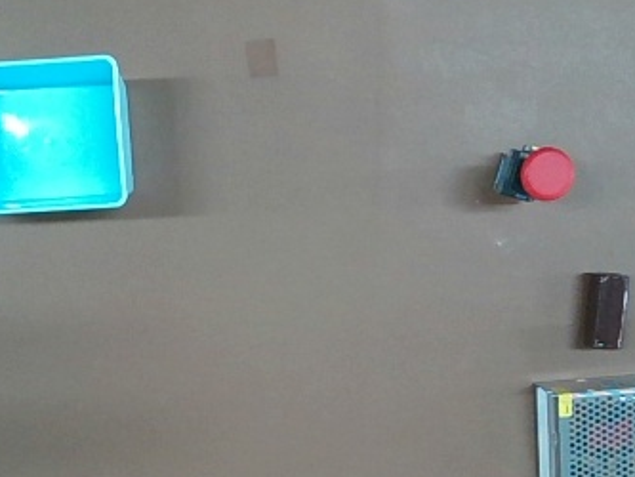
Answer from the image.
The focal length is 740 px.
Determine whether the spot at pixel x=330, y=306 is located at a distance greater than 40 centimeters from the camera. Answer yes or no.
=> Yes
How far is the spot at pixel x=496, y=172 from where the picture was taken?
=> Around 61.5 centimeters
More than 30 centimeters between the camera and the spot at pixel x=407, y=0? Answer yes or no.
=> Yes
How far into the scene is the spot at pixel x=178, y=168, counting from the camera?
=> Around 59.3 centimeters
How much distance lies between the spot at pixel x=330, y=306 and the spot at pixel x=496, y=172, point to point?
=> Around 17.4 centimeters
How much distance separates the camera from the spot at pixel x=126, y=359?
=> Around 59.9 centimeters
Could you estimate how far the spot at pixel x=311, y=394 is from the camera?
=> Around 61.4 centimeters
What depth does the camera see the spot at pixel x=588, y=77 at?
=> Around 61.5 centimeters
